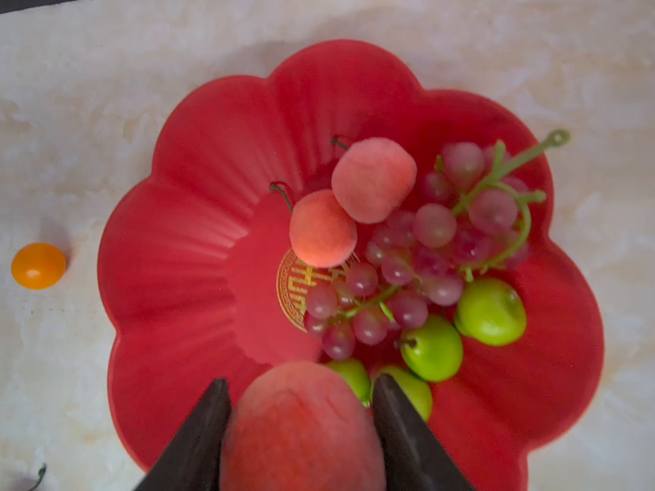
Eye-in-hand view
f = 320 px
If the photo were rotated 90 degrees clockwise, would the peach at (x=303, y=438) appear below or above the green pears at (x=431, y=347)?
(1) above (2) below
(1)
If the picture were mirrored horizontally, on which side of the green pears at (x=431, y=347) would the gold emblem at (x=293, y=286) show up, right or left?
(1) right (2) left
(1)
